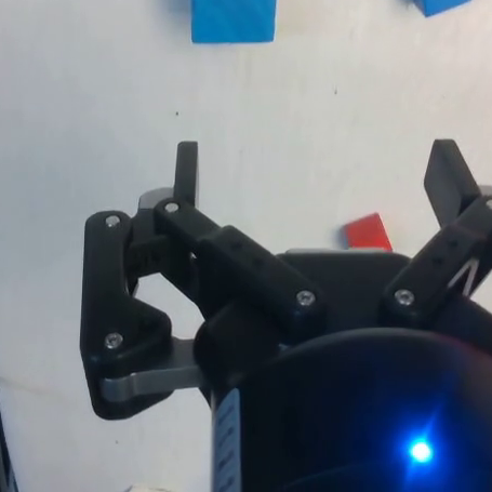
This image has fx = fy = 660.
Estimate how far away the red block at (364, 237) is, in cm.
52.1
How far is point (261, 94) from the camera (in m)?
0.473
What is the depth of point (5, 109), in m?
0.481
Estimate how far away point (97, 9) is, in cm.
43.8
